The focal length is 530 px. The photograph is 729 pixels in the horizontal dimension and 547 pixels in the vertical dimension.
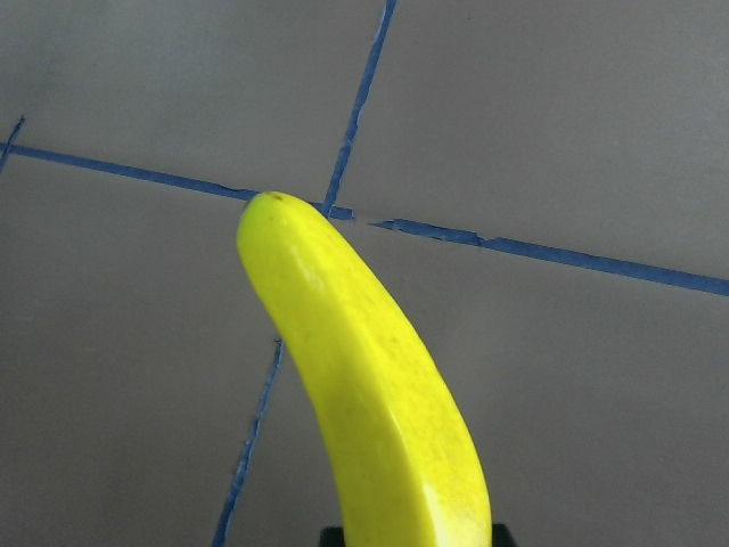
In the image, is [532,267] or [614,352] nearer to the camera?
[614,352]

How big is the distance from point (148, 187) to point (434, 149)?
0.274 meters

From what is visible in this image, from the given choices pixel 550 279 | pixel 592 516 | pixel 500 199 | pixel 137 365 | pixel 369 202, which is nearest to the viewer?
pixel 592 516

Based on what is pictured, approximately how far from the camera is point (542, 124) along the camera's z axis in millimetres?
394

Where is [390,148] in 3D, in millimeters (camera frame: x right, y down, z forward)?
(20, -100, 430)

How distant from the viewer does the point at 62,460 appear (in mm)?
451

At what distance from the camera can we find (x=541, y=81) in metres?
0.404

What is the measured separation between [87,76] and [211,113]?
18.1 centimetres

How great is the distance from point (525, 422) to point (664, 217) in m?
0.165

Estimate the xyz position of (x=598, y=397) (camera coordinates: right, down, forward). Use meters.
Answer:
(0.149, 0.080, 0.337)

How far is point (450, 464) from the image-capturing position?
122 mm

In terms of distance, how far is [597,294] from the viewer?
1.156 ft

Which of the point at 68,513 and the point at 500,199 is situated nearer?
the point at 500,199

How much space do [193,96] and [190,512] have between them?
37.3 cm

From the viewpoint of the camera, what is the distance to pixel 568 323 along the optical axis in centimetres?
35.3

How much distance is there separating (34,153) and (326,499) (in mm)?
476

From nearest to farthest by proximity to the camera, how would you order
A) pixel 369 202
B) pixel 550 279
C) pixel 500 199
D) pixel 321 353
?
pixel 321 353
pixel 550 279
pixel 500 199
pixel 369 202

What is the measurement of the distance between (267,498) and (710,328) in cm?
32.1

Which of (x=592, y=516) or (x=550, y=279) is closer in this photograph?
(x=592, y=516)

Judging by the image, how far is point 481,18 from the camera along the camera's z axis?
0.434m

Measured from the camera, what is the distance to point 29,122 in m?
0.580

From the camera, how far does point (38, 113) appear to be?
57.9 cm

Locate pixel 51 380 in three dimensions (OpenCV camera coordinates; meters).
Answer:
(-0.285, 0.098, 0.478)
